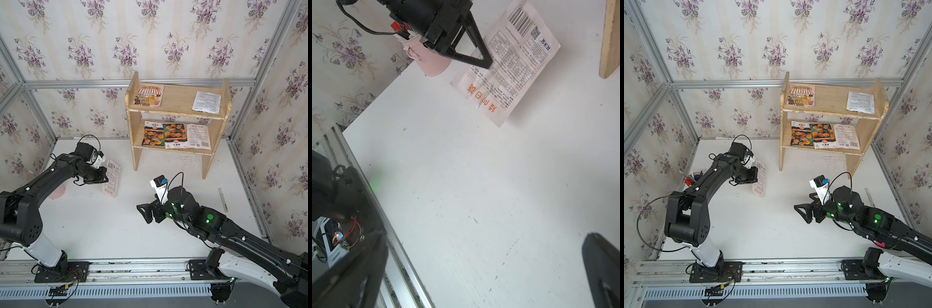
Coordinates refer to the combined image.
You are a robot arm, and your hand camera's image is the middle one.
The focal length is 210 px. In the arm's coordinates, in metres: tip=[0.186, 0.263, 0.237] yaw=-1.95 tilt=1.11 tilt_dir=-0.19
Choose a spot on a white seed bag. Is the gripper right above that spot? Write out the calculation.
White seed bag: at (515, 71)
Where the gripper would land: (544, 269)
Offset right in the picture ≈ 0.008 m (measured parallel to the ground, though from here the point appears left of the landing spot)
Offset up in the picture ≈ 0.250 m
Picture right, in the arm's axes = (cos(yaw), sin(yaw)) = (cos(-1.95), sin(-1.95)) = (-0.370, -0.929)
Picture up, in the arm's axes = (-sin(yaw), cos(yaw)) = (0.929, -0.370)
Move = offset right · picture right + offset up · picture up = 0.008 · (-0.370, -0.929) + 0.250 · (0.929, -0.370) = (0.229, -0.100) m
New position = tip + move = (0.186, 0.263) + (0.229, -0.100) = (0.415, 0.163) m
Length of the move = √(0.229² + (-0.100)²) = 0.250 m
Lined up (within 0.02 m)? 0.250 ≥ 0.02, so no
